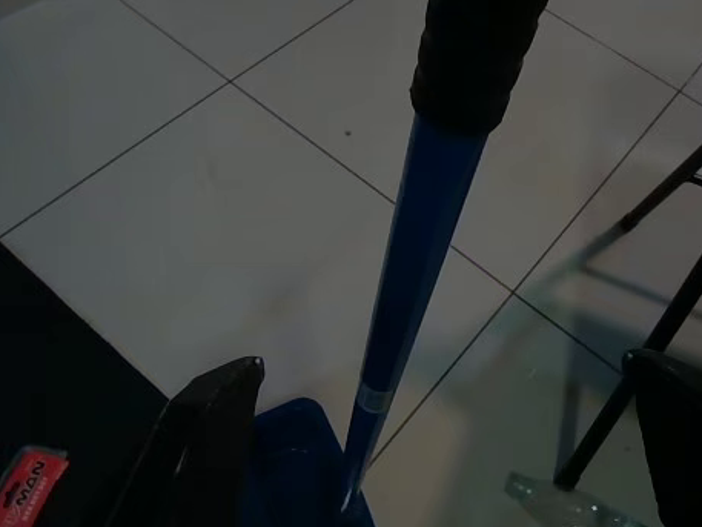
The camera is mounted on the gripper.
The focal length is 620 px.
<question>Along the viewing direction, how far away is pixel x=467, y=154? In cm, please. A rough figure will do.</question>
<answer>Approx. 8 cm.</answer>
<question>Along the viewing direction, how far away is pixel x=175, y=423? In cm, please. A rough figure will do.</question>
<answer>Approx. 8 cm.</answer>
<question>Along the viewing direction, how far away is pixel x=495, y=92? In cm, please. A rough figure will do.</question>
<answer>Approx. 7 cm.</answer>
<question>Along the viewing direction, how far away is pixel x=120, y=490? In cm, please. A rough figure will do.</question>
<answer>Approx. 7 cm.</answer>
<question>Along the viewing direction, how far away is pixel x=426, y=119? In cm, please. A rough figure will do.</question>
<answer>Approx. 8 cm.</answer>
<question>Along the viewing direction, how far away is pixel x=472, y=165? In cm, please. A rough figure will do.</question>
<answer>Approx. 9 cm.</answer>
